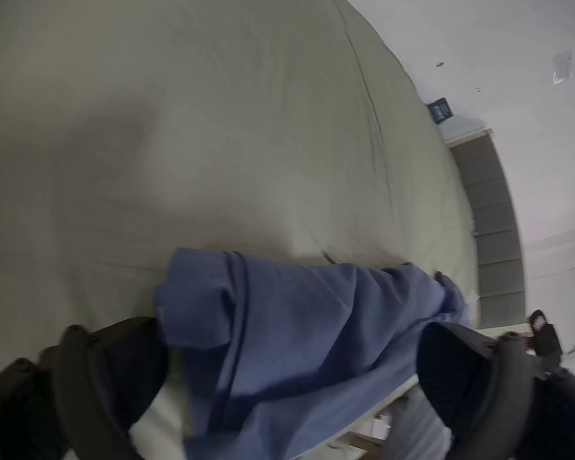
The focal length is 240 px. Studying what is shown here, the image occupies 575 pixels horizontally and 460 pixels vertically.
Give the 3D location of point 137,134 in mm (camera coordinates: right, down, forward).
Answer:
(-82, -50, 104)

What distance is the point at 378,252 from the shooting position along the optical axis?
0.25m

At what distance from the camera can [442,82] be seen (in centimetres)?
88.8

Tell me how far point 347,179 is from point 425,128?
0.71m

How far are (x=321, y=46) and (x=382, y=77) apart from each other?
0.28m

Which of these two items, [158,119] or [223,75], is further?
[223,75]

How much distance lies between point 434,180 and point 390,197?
38.0cm

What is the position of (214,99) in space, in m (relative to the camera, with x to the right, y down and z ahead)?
(-0.051, -0.088, 0.141)

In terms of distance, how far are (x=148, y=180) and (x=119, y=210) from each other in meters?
0.02

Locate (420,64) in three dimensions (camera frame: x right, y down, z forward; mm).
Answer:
(640, -791, 828)

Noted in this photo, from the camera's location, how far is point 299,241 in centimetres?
17.4

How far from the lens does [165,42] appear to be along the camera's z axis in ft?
0.38

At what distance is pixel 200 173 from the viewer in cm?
12.9

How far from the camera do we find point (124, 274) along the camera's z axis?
0.300ft

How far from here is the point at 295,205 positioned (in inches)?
6.93

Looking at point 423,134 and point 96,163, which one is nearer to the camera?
point 96,163

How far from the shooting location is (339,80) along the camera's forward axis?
0.28 meters

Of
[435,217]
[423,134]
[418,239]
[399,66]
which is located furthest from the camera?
[399,66]

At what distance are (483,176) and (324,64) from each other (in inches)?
51.26

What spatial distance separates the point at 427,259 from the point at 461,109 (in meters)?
1.22

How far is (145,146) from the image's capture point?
0.11 metres

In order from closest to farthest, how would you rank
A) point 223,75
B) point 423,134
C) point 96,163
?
point 96,163 → point 223,75 → point 423,134

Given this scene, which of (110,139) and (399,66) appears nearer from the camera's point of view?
(110,139)
